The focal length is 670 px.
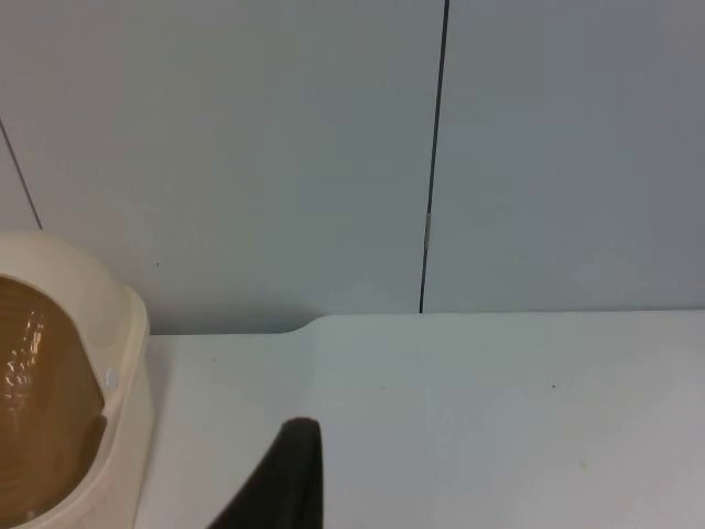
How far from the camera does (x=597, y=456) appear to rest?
62.5 centimetres

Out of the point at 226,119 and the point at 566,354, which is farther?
the point at 566,354

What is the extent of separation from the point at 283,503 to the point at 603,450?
2.002ft

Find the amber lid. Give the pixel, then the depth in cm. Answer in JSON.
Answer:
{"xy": [39, 386], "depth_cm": 47.7}

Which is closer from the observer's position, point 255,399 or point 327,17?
point 327,17

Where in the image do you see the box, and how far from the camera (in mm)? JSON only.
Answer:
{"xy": [116, 386], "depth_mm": 517}

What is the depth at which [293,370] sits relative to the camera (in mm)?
710

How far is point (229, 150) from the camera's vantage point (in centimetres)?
61.4

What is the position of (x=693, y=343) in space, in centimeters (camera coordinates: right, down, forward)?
(37.0, 6.4, 73.4)

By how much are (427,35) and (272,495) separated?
50.8 centimetres

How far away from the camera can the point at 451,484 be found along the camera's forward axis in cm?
60.4

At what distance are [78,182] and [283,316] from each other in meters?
0.261

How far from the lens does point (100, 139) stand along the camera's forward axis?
1.985 feet

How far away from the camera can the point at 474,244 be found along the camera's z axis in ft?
2.291

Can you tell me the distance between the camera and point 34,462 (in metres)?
0.461

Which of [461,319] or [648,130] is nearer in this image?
[648,130]

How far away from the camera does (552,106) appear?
0.585 metres

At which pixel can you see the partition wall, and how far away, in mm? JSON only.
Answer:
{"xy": [277, 144], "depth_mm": 609}

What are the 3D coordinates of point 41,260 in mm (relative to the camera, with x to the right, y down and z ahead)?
(-216, -16, 471)

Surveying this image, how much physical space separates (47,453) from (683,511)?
51.3 cm
